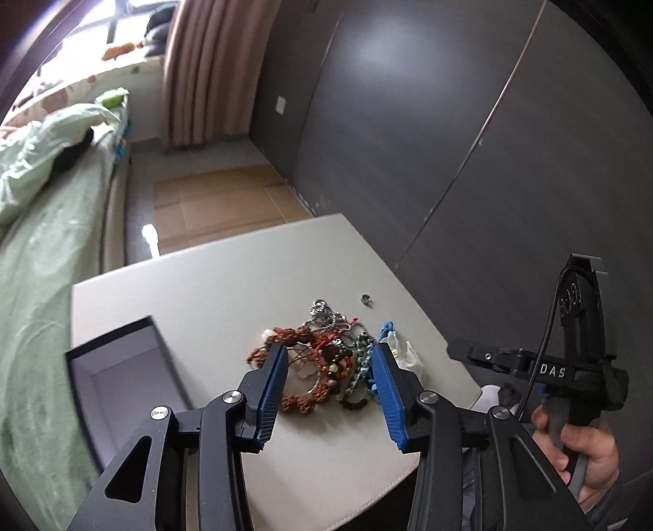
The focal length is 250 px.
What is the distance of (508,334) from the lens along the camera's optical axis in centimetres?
51.9

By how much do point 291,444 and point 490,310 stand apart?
23.04 inches

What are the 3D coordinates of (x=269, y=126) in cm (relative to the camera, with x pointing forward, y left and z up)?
(118.9, 33.0, 88.8)

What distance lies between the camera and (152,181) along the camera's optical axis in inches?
38.00

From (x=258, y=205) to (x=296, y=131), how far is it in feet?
1.315

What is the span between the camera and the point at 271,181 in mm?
1189

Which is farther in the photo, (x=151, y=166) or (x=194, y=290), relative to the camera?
(x=151, y=166)

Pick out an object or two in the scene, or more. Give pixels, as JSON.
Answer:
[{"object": "open dark box", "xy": [118, 375]}]

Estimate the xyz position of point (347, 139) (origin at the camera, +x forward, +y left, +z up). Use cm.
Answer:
(78.3, -6.8, 51.1)

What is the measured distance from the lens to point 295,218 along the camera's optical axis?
1.051 meters

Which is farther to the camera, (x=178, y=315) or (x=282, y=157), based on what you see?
(x=282, y=157)

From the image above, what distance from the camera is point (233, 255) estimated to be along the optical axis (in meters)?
0.302

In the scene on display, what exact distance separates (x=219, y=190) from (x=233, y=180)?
4.17 inches

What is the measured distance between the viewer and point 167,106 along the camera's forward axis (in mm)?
894

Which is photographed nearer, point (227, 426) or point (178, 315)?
point (227, 426)

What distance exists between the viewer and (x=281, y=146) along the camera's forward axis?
1149mm

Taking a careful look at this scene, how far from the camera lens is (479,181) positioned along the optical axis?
1.587ft

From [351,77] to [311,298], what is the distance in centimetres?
82.7
